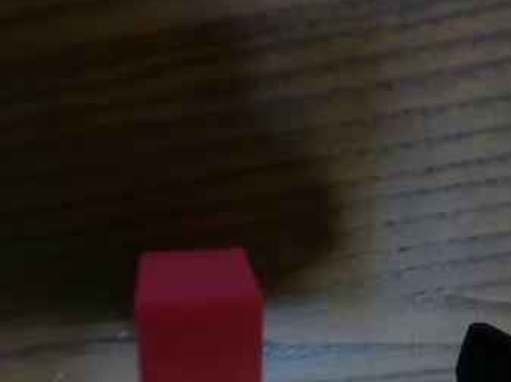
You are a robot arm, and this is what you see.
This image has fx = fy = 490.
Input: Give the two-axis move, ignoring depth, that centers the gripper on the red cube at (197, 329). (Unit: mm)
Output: left by 5 mm and up by 1 mm
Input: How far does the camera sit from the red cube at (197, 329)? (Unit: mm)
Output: 101 mm
